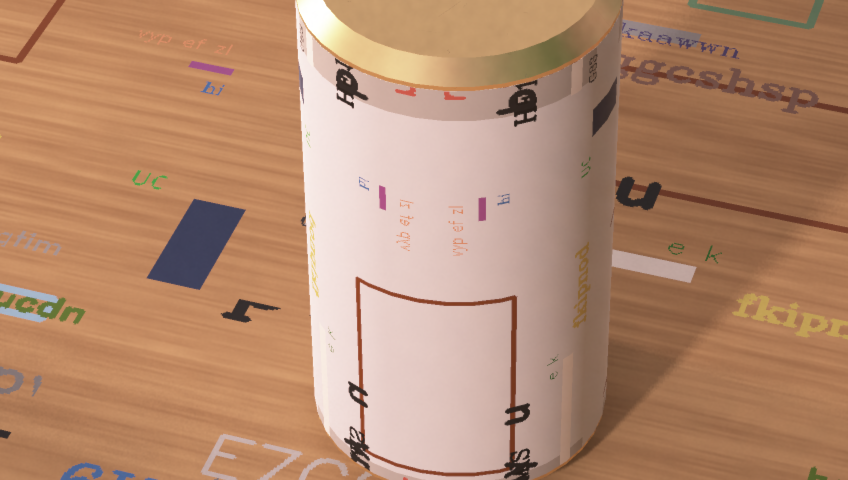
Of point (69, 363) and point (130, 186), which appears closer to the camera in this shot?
point (69, 363)

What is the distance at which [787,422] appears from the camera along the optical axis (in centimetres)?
65.6

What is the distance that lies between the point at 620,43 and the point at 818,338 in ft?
0.40

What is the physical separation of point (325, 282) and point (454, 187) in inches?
2.03

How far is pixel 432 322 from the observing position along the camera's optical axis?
0.60 meters

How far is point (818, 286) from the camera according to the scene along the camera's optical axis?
690mm

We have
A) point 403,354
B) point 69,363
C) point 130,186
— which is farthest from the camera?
point 130,186

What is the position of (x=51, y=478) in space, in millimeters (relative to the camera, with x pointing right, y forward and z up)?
(-83, 645, -53)

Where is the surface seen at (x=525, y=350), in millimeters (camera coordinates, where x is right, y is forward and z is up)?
(21, 609, -23)

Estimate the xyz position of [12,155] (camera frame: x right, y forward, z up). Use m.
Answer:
(-0.104, 0.730, 0.021)

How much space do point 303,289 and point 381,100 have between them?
0.13 meters

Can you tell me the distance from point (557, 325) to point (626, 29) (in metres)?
0.17

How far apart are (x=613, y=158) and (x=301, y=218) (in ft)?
0.42

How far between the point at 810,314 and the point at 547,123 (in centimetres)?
13.6

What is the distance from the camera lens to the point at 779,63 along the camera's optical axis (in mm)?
755

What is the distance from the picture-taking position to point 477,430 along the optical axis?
0.62 meters

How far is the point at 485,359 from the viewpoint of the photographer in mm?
607

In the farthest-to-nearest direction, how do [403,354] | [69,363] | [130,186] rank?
[130,186] → [69,363] → [403,354]

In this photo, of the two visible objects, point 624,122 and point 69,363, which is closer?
point 69,363

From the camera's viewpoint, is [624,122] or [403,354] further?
[624,122]

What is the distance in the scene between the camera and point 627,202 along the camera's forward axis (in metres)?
0.71

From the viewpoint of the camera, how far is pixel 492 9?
571 mm

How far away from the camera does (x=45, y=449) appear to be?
652 millimetres
